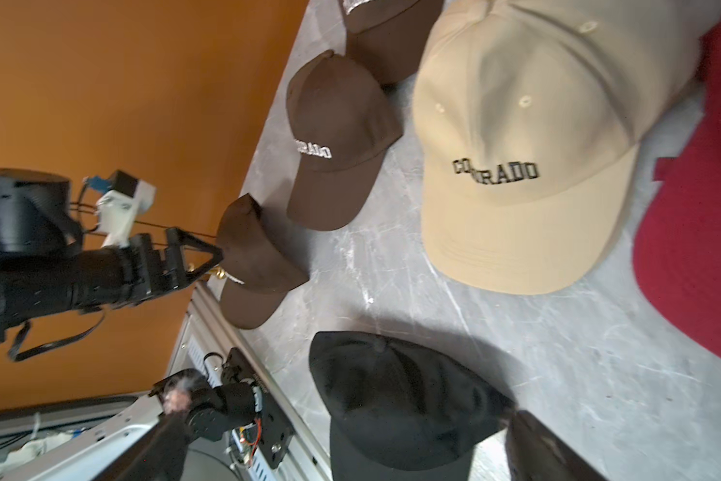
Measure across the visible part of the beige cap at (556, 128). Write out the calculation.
Physical span ~ 18.3 cm
Opposite edges: (422, 63), (634, 166)
Span in the image = sqrt((634 - 422)**2 + (166 - 63)**2) = 236 px
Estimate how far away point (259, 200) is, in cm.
62.9
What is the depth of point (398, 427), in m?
0.29
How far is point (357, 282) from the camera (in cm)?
44.2
